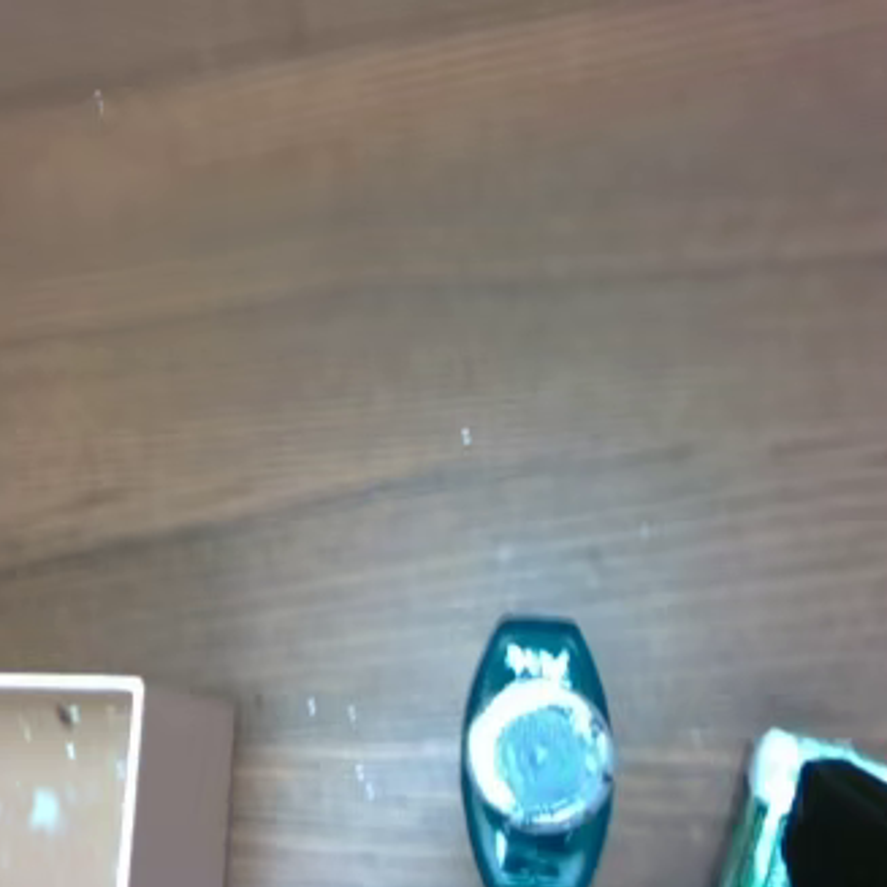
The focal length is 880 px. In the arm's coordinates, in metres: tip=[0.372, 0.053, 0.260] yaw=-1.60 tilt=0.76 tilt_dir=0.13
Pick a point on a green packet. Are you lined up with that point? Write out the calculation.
Green packet: pixel (763, 882)
Going straight down, the gripper lands at: (462, 782)
Offset right in the image ≈ 0.102 m
Offset up in the image ≈ -0.032 m
Image right, in the arm's axes = (cos(yaw), sin(yaw)) = (cos(-1.60), sin(-1.60)) = (-0.029, -1.000)
Image up, in the arm's axes = (-sin(yaw), cos(yaw)) = (1.000, -0.029)
Move = offset right × image right + offset up × image up = 0.102 × (-0.029, -1.000) + (-0.032) × (1.000, -0.029) = (-0.035, -0.101) m
Target = tip + move = (0.372, 0.053) + (-0.035, -0.101) = (0.337, -0.048) m
Distance to move = √((-0.035)² + (-0.101)²) = 0.107 m
Lined up (within 0.02 m)? 0.107 ≥ 0.02, so no
